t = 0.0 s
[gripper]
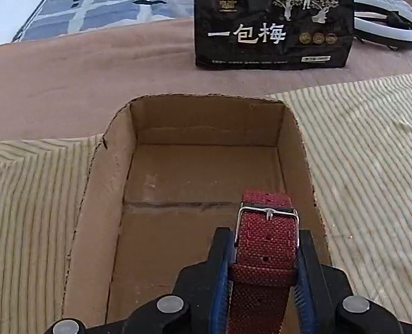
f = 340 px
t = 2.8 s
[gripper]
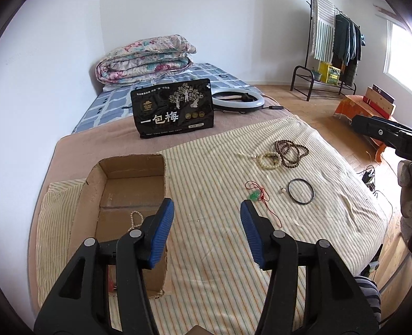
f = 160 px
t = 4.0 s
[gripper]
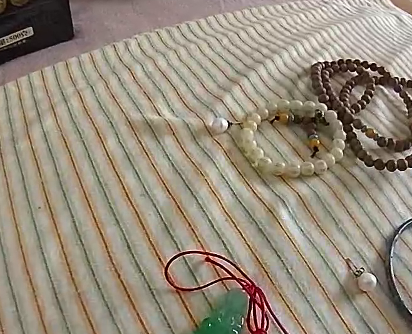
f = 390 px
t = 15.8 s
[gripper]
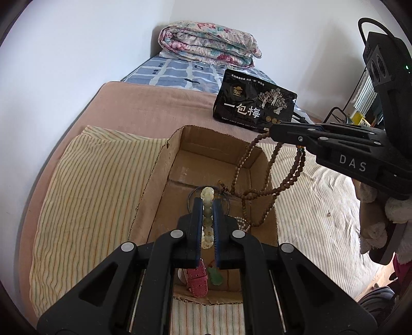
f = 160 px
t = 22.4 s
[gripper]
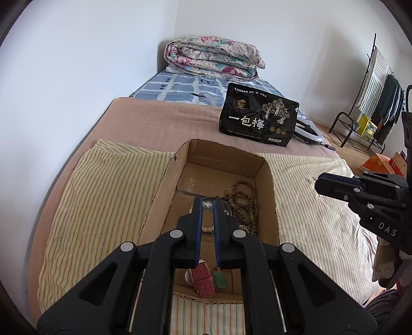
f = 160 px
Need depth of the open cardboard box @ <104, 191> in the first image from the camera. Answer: 28.5 centimetres.
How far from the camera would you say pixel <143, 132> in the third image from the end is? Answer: 21.3 centimetres.
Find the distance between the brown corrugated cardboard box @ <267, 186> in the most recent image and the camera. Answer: 26.7 centimetres.
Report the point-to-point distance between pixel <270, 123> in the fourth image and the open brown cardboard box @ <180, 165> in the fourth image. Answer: 30.1 centimetres.
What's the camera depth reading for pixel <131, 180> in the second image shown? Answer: 33.5 centimetres.
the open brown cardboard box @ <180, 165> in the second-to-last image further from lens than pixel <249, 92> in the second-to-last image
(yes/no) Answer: No.
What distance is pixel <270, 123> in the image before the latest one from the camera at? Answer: 43.1 centimetres.
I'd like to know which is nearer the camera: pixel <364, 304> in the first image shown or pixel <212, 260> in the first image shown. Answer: Pixel <364, 304> in the first image shown.
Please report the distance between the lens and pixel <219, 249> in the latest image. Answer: 7.1 centimetres.
